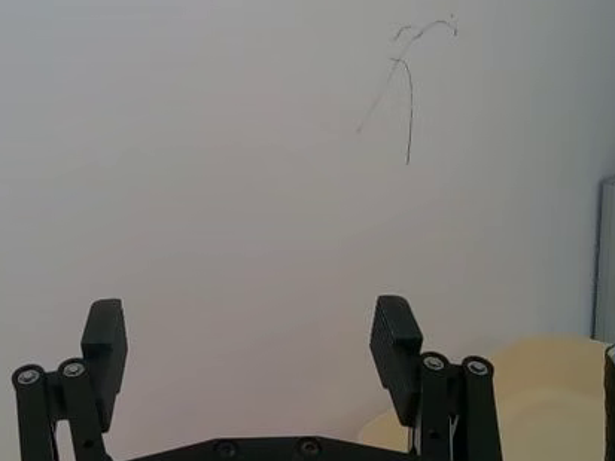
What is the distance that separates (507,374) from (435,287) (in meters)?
0.129

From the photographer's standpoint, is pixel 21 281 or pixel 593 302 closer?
pixel 21 281

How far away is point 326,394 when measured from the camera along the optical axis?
60.9cm

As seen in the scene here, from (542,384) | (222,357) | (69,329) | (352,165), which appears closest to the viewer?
(69,329)

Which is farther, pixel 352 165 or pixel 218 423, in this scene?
pixel 352 165

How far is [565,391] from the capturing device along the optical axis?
72.3 centimetres

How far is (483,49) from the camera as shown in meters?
0.725

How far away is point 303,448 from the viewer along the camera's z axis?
0.365 feet

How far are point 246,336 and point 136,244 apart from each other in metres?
0.142

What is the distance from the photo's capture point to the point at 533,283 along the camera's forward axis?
2.830ft

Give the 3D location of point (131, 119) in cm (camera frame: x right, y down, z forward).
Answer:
(-13.3, -8.4, 44.0)

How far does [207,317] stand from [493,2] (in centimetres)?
50.9

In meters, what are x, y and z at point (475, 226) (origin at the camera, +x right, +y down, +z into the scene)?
(0.206, -0.003, 0.753)

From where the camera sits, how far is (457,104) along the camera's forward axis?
704mm

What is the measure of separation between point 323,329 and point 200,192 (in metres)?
0.202

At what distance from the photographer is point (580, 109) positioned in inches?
35.11

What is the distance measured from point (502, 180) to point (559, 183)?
0.144 meters

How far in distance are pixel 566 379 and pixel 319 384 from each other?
1.057 feet

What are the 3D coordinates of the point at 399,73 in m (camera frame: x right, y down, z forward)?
(0.094, -0.162, 0.634)

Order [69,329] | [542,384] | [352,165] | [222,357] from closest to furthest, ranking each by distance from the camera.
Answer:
[69,329], [222,357], [352,165], [542,384]

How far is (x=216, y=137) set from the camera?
49.1 cm

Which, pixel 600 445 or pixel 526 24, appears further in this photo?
pixel 526 24

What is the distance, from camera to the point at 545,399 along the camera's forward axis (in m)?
0.721
